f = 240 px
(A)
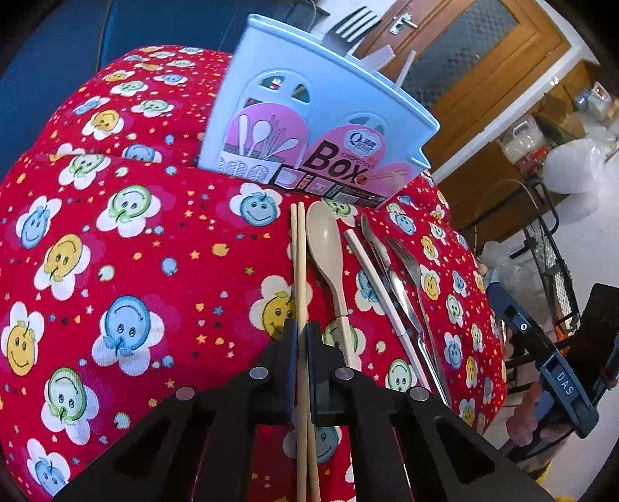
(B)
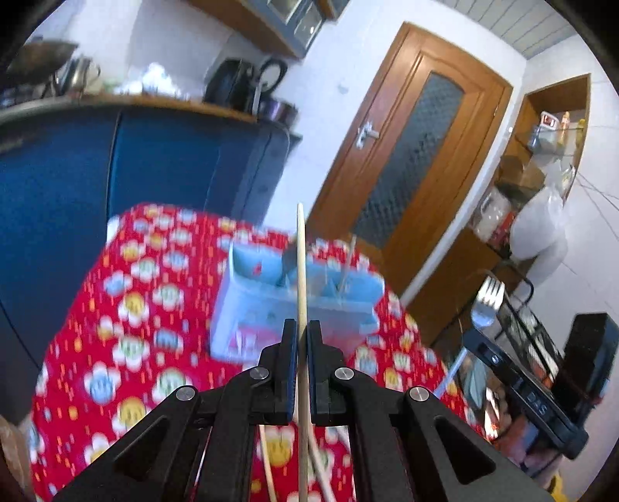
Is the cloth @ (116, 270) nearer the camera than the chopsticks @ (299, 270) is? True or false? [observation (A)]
True
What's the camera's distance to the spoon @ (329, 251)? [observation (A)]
Approximately 154 millimetres.
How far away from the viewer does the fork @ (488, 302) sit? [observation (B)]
I'd say 166 millimetres.
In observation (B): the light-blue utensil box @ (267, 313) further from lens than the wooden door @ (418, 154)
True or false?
False
